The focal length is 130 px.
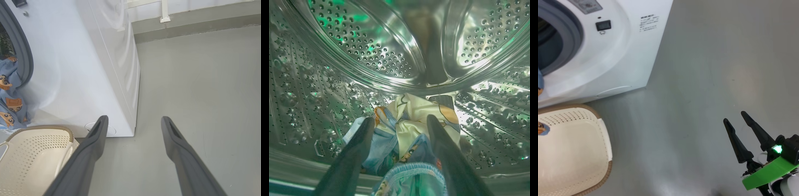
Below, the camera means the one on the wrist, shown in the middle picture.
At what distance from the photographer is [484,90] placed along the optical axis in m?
0.308

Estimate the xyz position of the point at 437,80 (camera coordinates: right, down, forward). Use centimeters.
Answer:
(10.3, -4.7, 35.6)

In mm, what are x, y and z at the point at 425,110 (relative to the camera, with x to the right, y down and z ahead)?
(52, 24, 263)

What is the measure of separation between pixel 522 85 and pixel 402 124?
248 millimetres

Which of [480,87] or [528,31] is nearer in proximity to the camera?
[528,31]

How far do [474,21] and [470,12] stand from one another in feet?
0.072

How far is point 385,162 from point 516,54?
334 millimetres

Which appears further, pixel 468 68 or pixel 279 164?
pixel 468 68

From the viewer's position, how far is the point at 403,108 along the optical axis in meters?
0.245

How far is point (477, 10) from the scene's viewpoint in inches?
9.07

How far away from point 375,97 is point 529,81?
34.1 cm

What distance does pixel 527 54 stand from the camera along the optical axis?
0.243m

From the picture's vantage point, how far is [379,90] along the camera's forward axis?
377 mm

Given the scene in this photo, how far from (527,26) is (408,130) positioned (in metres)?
0.296

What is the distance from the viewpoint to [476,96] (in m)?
0.319

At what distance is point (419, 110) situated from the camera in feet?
0.853

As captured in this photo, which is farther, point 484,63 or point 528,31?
point 484,63

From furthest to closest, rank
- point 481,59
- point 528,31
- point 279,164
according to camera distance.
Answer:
point 481,59 > point 528,31 > point 279,164

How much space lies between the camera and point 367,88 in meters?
0.364

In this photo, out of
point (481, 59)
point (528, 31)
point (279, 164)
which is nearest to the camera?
point (279, 164)

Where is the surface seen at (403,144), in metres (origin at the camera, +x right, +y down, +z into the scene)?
(0.007, 0.076, 0.222)

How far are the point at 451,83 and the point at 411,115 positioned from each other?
0.174m

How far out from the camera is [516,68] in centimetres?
26.1
